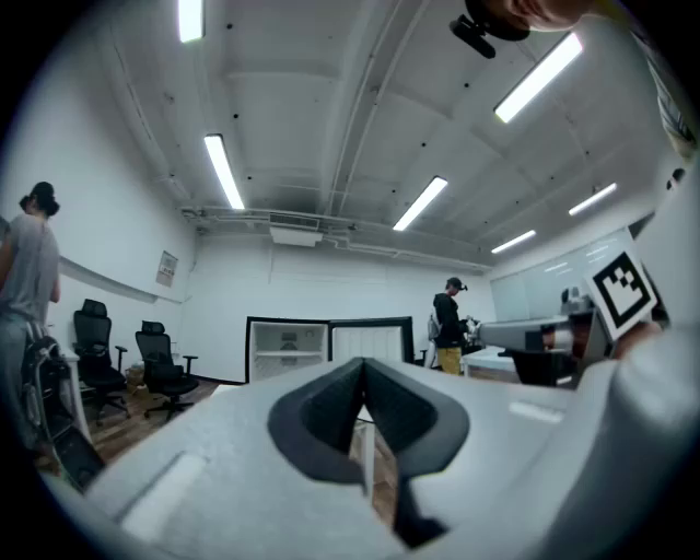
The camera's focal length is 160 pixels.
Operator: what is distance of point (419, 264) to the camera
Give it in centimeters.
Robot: 405.8 cm.
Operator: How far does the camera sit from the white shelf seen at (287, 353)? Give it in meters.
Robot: 0.877 m.
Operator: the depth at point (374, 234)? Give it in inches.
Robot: 138.9 in.
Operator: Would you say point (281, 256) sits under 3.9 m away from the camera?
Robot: Yes.
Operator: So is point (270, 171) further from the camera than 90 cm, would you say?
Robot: Yes.
